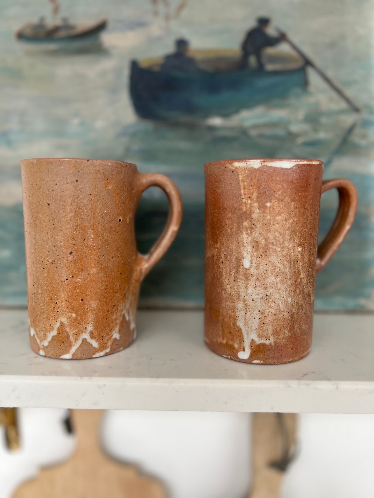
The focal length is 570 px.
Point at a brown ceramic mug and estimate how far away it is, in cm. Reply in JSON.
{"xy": [266, 254], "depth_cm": 35.8}
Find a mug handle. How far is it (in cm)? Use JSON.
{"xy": [170, 222], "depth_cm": 39.6}
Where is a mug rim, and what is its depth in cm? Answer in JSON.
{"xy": [266, 162], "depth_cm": 34.9}
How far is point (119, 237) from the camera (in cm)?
37.5
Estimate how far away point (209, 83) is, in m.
0.455
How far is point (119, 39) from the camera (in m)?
0.458
